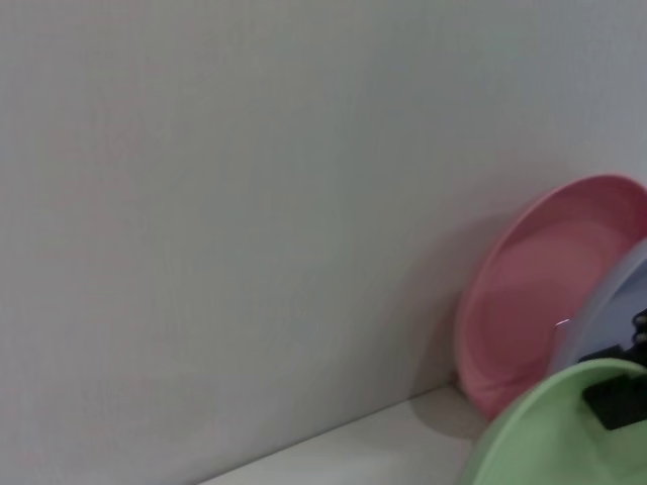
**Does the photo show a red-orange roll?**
no

**Give a pixel on a pink plate, and its distance along the optical axis in inches.**
column 546, row 284, 16.9 in

